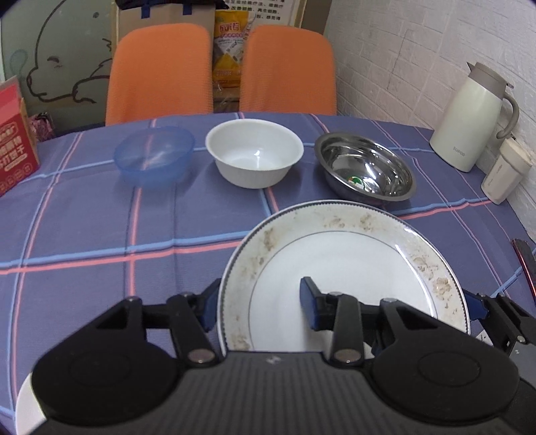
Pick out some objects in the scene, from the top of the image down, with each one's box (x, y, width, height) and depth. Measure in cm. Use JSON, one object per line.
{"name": "yellow snack bag", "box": [213, 10, 36, 78], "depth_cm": 87.0}
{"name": "orange chair", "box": [106, 23, 107, 102], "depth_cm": 62.2}
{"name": "orange chair", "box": [240, 25, 96, 90], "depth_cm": 76.7}
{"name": "white bowl", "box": [206, 119, 98, 70], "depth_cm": 32.5}
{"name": "blue plastic bowl", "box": [114, 127, 81, 60], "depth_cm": 30.9}
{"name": "silver metal bowl", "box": [315, 133, 101, 71], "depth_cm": 33.2}

